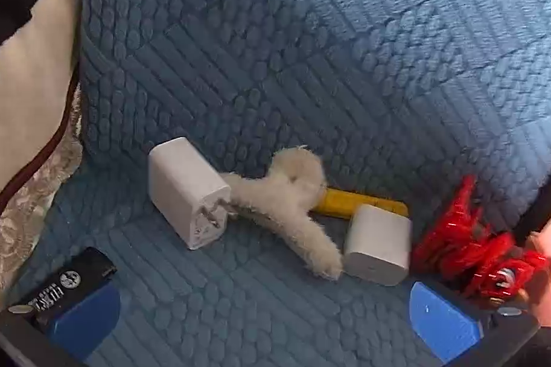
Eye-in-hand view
Splitting the image with a vertical line between the fluffy white clip and the white charger, is the white charger in the right or left part?
=> Left.
In the camera image, which way should you not move to go from the white charger toward the fluffy white clip, left or right?
=> Left.
